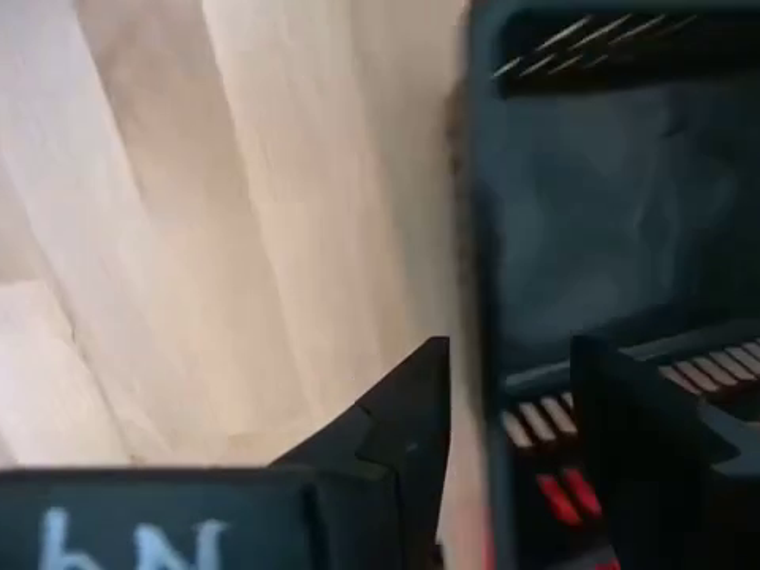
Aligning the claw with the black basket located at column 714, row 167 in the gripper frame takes 0.15 metres right and 0.01 metres up.
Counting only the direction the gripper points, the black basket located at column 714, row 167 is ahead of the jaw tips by 0.23 metres.
